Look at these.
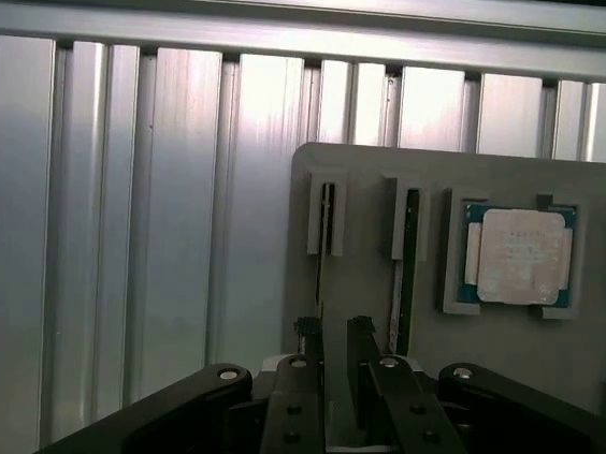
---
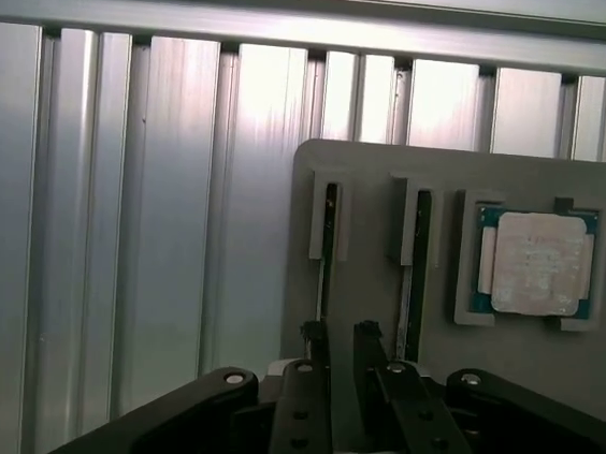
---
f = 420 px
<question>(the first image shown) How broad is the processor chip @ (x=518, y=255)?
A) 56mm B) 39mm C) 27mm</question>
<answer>B</answer>
